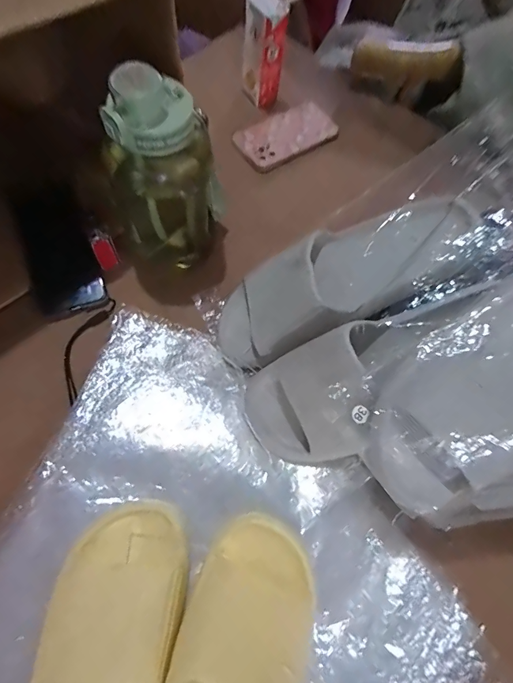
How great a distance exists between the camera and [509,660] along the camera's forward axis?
35.7 cm

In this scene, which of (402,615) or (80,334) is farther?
(80,334)

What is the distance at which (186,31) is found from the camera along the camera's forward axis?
1260 millimetres

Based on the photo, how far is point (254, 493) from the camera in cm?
38.3

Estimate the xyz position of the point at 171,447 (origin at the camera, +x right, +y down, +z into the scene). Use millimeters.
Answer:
(-86, 107, 393)

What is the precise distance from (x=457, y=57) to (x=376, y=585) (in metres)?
0.79

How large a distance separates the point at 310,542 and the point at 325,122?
0.61m

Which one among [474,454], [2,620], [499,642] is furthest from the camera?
[499,642]

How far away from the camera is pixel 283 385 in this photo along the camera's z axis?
1.296 feet

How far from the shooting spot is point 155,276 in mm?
512

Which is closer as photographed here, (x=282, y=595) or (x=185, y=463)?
(x=282, y=595)

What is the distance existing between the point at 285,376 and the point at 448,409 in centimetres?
15.3

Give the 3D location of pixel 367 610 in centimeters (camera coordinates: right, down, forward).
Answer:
(10.1, 24.4, 35.3)

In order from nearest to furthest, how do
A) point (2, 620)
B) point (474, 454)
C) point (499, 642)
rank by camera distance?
point (474, 454)
point (2, 620)
point (499, 642)

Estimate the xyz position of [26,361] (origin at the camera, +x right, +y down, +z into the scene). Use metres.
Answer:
(-0.271, 0.024, 0.458)

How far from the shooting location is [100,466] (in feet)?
1.25

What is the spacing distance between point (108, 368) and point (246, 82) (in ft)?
1.76

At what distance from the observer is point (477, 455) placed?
0.28 metres

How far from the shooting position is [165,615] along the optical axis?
0.31 metres

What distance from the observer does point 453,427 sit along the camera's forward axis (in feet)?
0.96

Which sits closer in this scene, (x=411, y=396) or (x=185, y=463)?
(x=411, y=396)

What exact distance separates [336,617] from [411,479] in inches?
6.07

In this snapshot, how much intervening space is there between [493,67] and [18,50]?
701 millimetres
